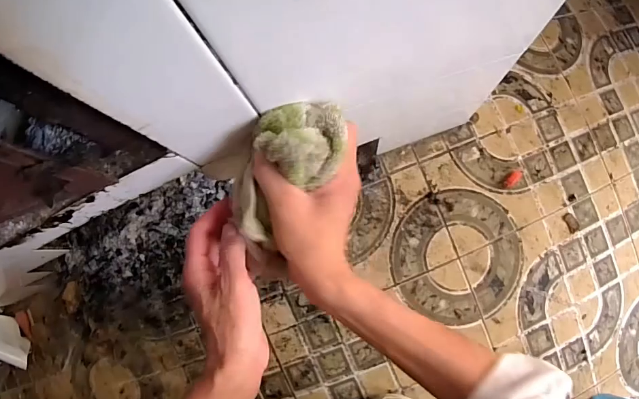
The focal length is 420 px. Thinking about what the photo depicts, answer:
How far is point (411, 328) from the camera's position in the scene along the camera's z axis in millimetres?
295

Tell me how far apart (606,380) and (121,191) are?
742 millimetres

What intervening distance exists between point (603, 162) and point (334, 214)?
53.5cm

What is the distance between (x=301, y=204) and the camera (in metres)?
0.300

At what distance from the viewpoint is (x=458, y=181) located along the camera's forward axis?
1.942 feet

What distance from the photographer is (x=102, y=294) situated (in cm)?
61.8

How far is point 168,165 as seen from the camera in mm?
328

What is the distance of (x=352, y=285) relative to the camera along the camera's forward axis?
30.3 cm

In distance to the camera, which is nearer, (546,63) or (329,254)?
(329,254)

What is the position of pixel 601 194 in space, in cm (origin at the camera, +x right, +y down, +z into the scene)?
(45.6, -1.2, 57.0)

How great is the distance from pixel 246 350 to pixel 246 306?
1.30 inches

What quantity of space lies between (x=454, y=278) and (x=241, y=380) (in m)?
0.386

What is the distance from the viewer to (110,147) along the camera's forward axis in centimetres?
29.2

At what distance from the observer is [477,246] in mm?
578

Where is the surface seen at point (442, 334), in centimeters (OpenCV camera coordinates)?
(9.2, 10.1, 29.4)

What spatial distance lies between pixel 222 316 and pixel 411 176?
0.389 metres

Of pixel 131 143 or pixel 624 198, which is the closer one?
pixel 131 143

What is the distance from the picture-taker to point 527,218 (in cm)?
57.8

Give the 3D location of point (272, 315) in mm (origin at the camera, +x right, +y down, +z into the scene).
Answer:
(-70, 169, 594)

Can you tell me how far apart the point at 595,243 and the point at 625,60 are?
35.4cm
